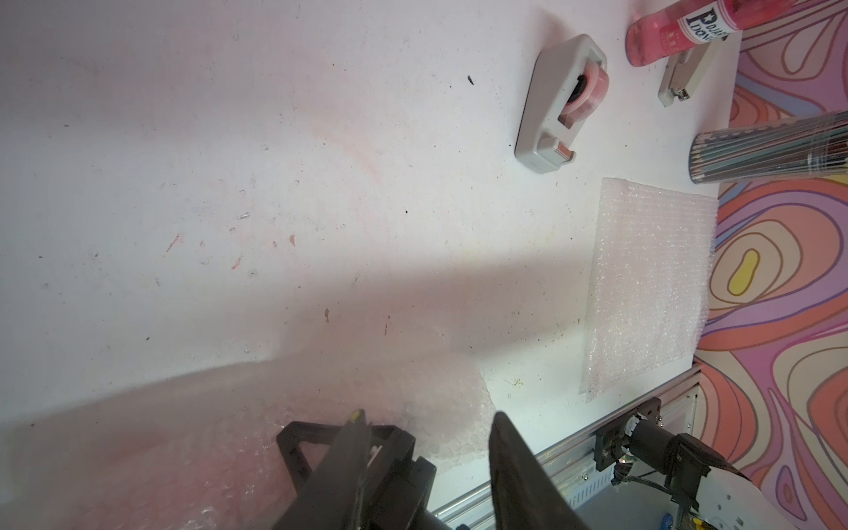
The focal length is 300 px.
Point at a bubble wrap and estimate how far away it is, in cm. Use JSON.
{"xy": [652, 262], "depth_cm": 49.8}
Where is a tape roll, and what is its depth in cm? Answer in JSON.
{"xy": [581, 107], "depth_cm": 28.9}
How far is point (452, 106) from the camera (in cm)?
27.5
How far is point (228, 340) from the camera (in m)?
0.212
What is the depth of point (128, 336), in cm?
18.5
